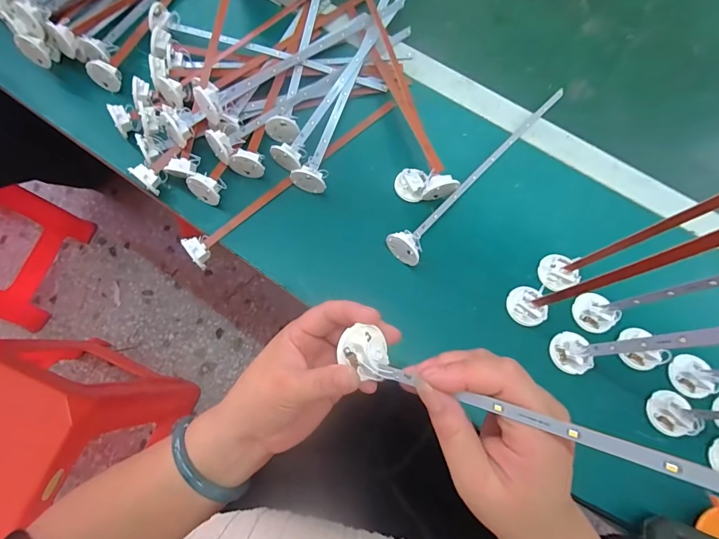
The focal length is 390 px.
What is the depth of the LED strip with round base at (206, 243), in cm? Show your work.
Opposite edges: (197, 266), (387, 102)
Physical span ≈ 27.7 cm
Apparent span = √((387 − 197)² + (266 − 102)²) = 251 px
Depth = focal length × physical span / apparent span = 390 × 27.7 / 251 = 43.0 cm
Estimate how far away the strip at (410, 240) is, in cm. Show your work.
Opposite edges: (562, 87), (407, 266)
Physical span ≈ 25.5 cm
Apparent span = √((562 − 407)² + (266 − 87)²) = 237 px
Depth = focal length × physical span / apparent span = 390 × 25.5 / 237 = 42.0 cm
